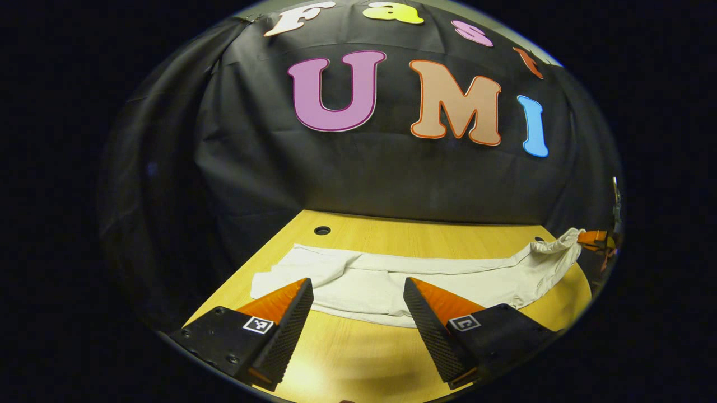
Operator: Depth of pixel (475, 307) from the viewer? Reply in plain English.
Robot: About 73 mm.
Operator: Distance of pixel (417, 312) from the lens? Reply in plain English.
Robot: That's 96 mm.
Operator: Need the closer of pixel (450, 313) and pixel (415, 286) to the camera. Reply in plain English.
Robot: Closer: pixel (450, 313)
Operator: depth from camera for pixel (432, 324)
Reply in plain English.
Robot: Around 70 mm.
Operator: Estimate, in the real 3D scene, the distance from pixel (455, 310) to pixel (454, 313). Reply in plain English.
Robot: My estimate is 3 mm.
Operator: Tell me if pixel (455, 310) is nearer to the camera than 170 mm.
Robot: Yes.
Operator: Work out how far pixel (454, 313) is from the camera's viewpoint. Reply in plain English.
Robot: Pixel (454, 313) sits about 73 mm away.
